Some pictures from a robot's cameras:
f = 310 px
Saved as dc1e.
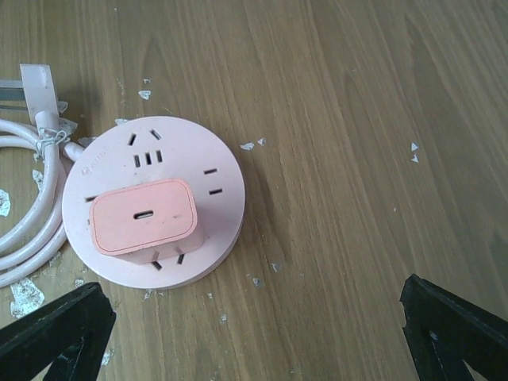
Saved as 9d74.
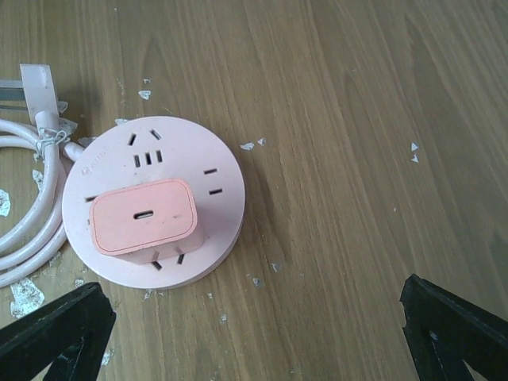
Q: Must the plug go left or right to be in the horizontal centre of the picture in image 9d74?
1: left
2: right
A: 2
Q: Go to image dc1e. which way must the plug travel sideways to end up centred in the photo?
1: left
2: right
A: 2
